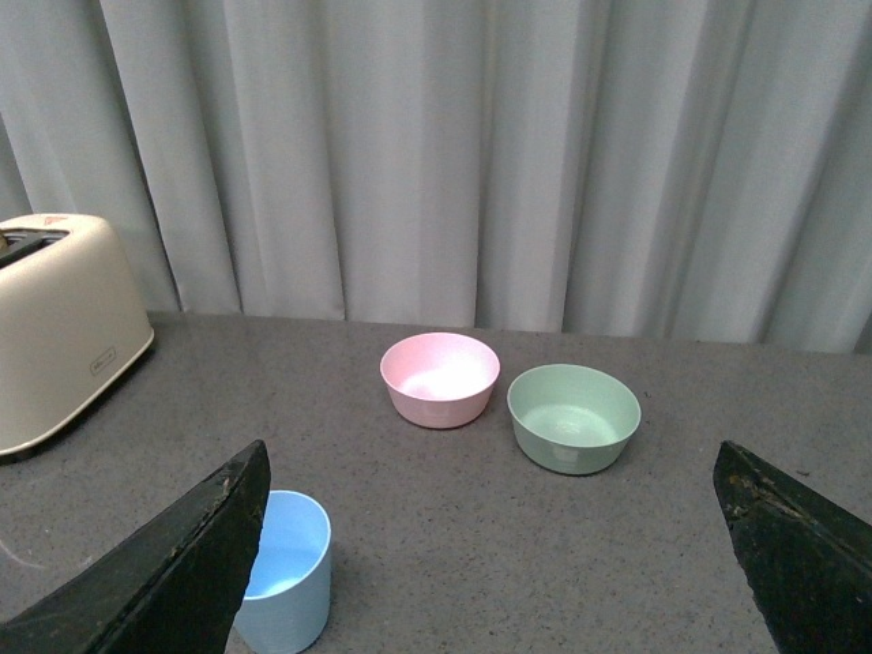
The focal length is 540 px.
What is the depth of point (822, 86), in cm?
53.0
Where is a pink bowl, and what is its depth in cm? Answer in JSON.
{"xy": [440, 375], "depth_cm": 59.7}
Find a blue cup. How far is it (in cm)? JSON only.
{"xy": [286, 605], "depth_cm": 30.2}
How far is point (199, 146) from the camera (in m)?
0.614
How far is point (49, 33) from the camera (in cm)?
54.2
